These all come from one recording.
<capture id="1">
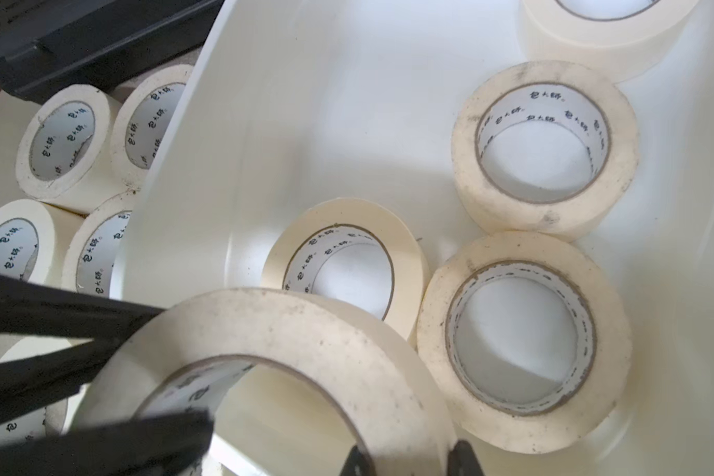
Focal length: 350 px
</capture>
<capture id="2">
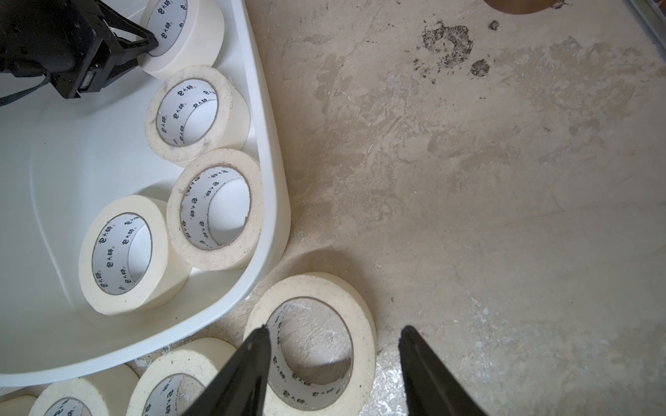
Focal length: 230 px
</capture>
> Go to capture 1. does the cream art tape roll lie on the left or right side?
right
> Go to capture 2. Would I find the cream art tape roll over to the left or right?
left
